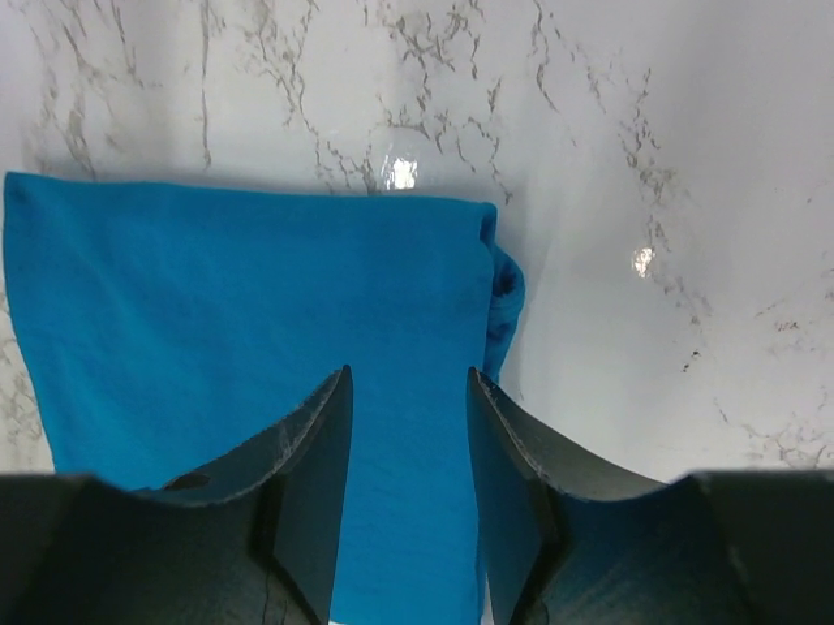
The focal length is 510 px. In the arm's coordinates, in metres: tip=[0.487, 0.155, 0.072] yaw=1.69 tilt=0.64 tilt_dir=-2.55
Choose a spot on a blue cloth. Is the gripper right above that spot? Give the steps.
Blue cloth: pixel (180, 313)
Where the gripper would land: (443, 339)
Error right in the picture ≈ -0.116 m
Error up in the picture ≈ 0.001 m
Picture right, in the arm's axes = (cos(yaw), sin(yaw)) = (cos(1.69), sin(1.69)) = (-0.119, 0.993)
Picture up, in the arm's axes = (-sin(yaw), cos(yaw)) = (-0.993, -0.119)
Move = error right × picture right + error up × picture up = -0.116 × (-0.119, 0.993) + 0.001 × (-0.993, -0.119) = (0.013, -0.115) m
Target = tip + move = (0.487, 0.155) + (0.013, -0.115) = (0.500, 0.040) m
Distance to move = √(0.013² + (-0.115)²) = 0.116 m
Lined up (within 0.02 m)? 0.116 ≥ 0.02, so no
